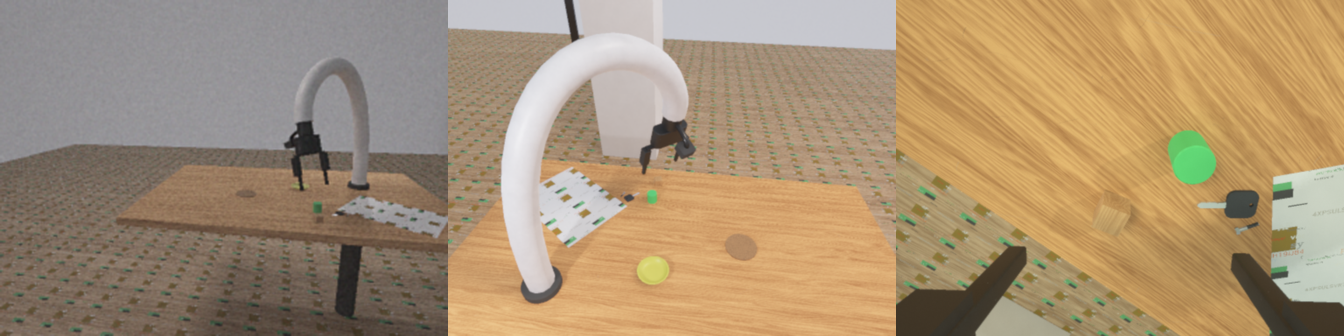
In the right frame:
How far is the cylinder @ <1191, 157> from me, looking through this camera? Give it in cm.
About 20.2 cm.
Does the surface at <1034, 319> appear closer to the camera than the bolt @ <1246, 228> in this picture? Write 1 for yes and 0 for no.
0
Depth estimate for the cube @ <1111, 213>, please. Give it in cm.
Maybe 23.7 cm.
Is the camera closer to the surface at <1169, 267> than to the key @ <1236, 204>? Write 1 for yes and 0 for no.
0
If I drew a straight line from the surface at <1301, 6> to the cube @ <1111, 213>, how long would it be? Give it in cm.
Best guess: 19.5 cm.
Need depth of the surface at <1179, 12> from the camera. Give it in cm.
19.5 cm from the camera.
